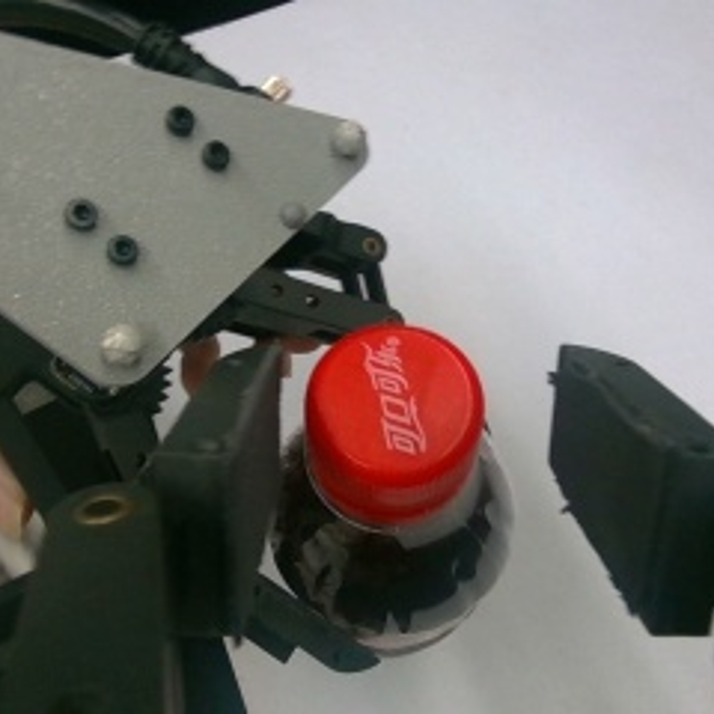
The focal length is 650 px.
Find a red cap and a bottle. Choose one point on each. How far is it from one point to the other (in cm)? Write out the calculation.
Red cap: at (394, 426), depth ≈ 9.0 cm
Bottle: at (397, 507), depth ≈ 9.4 cm
Difference in the image plane ≈ 1.2 cm
Depth difference = 9.4 - 9.0 = 0.4 cm
Straight-line distance = √(difference in the image plane² + depth difference²) = √(1.2² + 0.4²) = 1.3 cm
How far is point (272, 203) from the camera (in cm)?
8.5
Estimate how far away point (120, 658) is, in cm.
6.0
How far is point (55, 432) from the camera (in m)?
0.120
